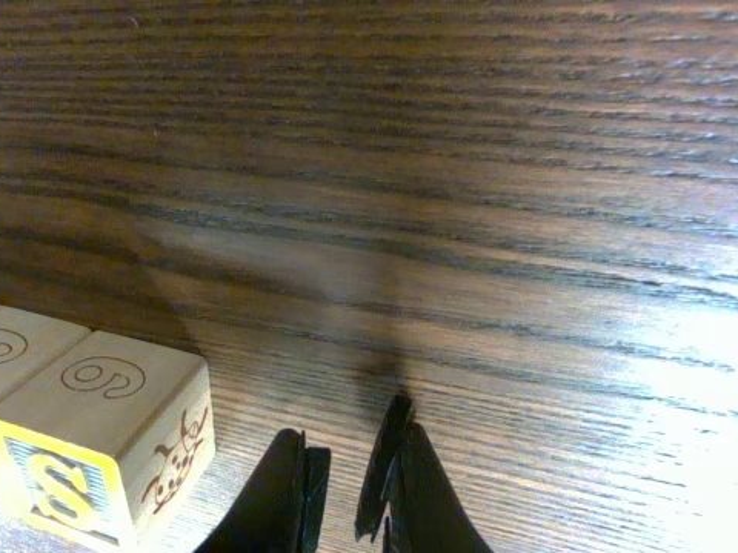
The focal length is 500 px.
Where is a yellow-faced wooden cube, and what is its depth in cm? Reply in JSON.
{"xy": [100, 430], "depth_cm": 9.0}
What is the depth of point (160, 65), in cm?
8.5
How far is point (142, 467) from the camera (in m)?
0.09
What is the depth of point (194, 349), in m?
0.11
